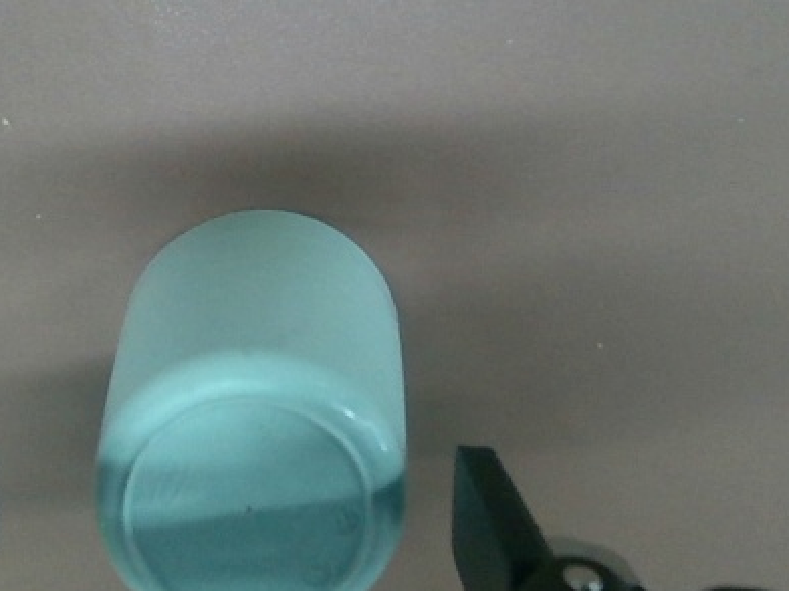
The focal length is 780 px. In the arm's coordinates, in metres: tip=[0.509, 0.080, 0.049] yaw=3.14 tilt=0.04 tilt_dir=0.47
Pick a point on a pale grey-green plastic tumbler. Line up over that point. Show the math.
Pale grey-green plastic tumbler: pixel (253, 414)
Going straight down, the gripper lands at: (232, 464)
Error right in the picture ≈ 0.007 m
Error up in the picture ≈ 0.023 m
Picture right, in the arm's axes = (cos(yaw), sin(yaw)) = (cos(3.14), sin(3.14)) = (-1.000, 0.002)
Picture up, in the arm's axes = (-sin(yaw), cos(yaw)) = (-0.002, -1.000)
Move = error right × picture right + error up × picture up = 0.007 × (-1.000, 0.002) + 0.023 × (-0.002, -1.000) = (-0.007, -0.023) m
New position = tip + move = (0.509, 0.080) + (-0.007, -0.023) = (0.502, 0.057) m
Distance to move = √((-0.007)² + (-0.023)²) = 0.024 m
Lined up before the move (within 0.02 m)? 0.024 ≥ 0.02, so no
